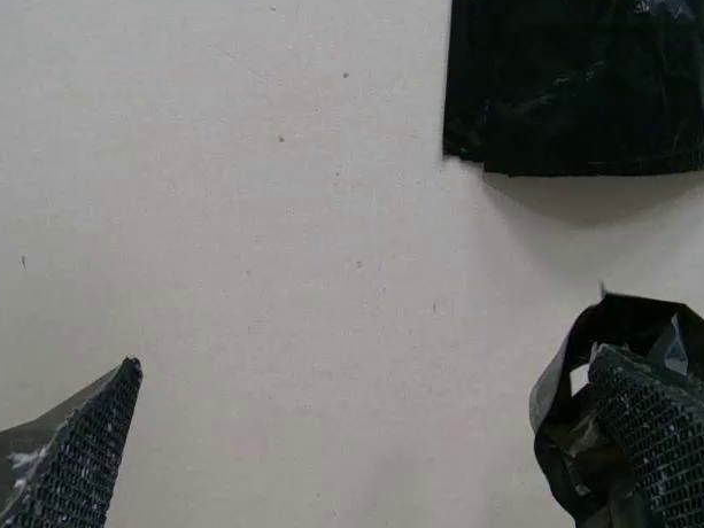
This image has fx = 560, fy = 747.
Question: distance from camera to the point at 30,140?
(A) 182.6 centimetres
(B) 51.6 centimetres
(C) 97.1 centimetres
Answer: B

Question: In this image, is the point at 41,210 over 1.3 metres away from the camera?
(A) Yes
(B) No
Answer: B

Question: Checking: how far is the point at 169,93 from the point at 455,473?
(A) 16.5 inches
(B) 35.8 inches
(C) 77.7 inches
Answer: A

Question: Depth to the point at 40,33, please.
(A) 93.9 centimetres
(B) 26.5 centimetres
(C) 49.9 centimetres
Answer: C

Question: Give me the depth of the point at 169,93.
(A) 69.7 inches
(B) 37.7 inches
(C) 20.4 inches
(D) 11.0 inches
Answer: C

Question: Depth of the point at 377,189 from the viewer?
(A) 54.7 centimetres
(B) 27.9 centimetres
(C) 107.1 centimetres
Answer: A

